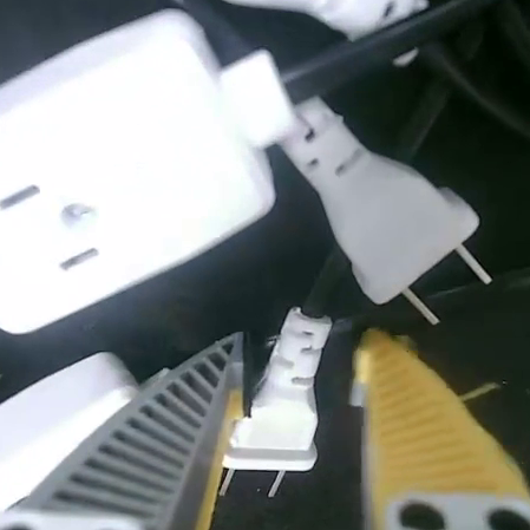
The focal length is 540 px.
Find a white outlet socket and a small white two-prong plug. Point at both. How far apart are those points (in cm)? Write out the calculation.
White outlet socket: at (89, 169), depth ≈ 7.4 cm
Small white two-prong plug: at (282, 404), depth ≈ 12.2 cm
Difference in the image plane ≈ 5.1 cm
Depth difference = 12.2 - 7.4 = 4.8 cm
Total distance = √(difference in the image plane² + depth difference²) = √(5.1² + 4.8²) = 7.0 cm
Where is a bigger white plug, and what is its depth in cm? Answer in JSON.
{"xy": [391, 227], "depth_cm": 9.4}
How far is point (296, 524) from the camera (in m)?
0.166
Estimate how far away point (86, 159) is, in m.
0.073
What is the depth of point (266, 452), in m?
0.129
